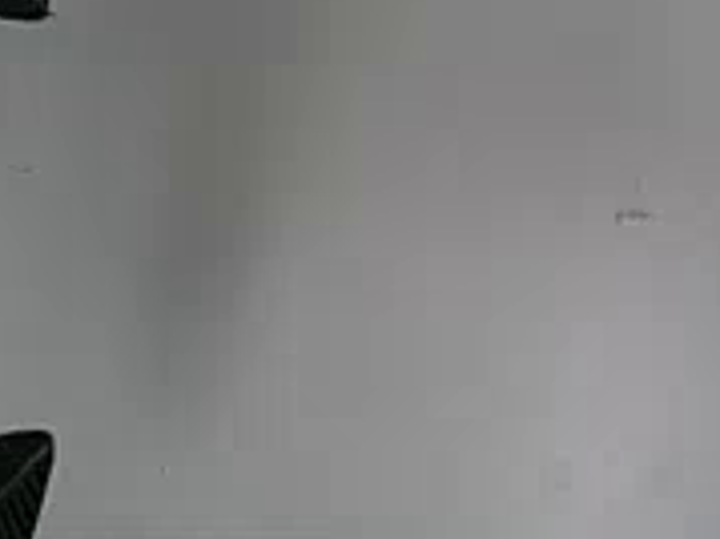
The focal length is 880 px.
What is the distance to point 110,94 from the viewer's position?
0.25 metres

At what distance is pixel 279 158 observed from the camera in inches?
10.43

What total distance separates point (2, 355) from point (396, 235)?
121 mm

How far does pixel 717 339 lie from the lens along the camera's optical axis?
0.33m

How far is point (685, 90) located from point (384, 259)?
127 millimetres

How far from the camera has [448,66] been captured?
0.906 feet

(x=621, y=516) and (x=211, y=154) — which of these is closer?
(x=211, y=154)

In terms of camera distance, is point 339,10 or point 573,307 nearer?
point 339,10

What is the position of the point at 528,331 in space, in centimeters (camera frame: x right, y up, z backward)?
(5.8, -2.1, -30.1)

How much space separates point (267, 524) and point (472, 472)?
7.2cm

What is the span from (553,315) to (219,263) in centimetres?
11.7

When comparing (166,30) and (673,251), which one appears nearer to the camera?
(166,30)

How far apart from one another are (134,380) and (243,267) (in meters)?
0.05

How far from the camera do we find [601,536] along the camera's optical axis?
0.32 metres

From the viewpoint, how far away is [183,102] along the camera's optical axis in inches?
9.98

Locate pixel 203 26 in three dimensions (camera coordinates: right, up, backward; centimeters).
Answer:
(-4.5, 7.1, -25.2)

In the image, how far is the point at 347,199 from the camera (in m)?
0.27

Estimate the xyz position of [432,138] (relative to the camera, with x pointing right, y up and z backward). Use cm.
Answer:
(2.3, 4.2, -27.9)

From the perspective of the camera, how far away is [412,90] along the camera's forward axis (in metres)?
0.27

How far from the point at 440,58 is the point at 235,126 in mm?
69

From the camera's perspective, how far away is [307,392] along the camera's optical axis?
280mm
